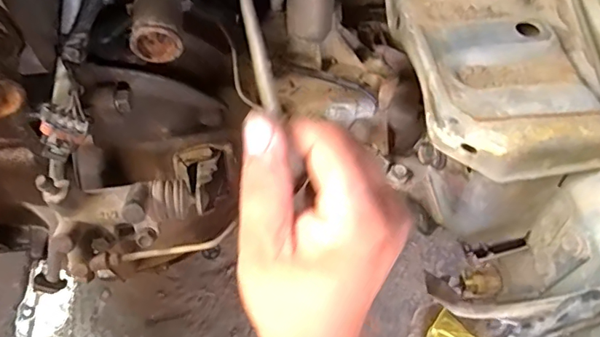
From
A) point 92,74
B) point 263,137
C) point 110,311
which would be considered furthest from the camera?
point 110,311

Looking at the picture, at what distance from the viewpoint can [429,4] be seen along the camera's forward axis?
373 mm

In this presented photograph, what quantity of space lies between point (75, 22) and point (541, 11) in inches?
13.97

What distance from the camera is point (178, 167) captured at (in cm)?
40.5

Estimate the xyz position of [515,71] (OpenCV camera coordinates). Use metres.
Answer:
(0.151, -0.068, 0.344)

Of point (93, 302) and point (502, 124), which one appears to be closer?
point (502, 124)

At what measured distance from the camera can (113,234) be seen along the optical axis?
0.377 metres

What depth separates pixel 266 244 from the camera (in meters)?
0.236

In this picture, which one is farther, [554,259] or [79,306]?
[79,306]

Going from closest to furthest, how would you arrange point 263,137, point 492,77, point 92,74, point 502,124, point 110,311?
point 263,137
point 502,124
point 492,77
point 92,74
point 110,311

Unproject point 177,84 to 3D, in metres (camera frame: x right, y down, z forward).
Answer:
(-0.107, -0.073, 0.417)

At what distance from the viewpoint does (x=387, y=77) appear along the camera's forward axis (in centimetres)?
39.8

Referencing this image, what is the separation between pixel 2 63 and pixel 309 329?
0.209 m

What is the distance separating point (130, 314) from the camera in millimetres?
1584

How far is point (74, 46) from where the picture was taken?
13.05 inches

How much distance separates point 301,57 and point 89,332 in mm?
1458

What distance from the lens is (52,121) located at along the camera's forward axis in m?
0.320

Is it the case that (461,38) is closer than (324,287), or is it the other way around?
(324,287)

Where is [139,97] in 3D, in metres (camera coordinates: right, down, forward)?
(-0.133, -0.059, 0.396)

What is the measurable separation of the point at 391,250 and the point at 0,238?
0.450 metres

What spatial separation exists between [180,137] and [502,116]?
253mm

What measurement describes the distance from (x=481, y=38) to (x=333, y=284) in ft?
0.724

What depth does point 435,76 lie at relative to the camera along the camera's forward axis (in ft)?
1.078
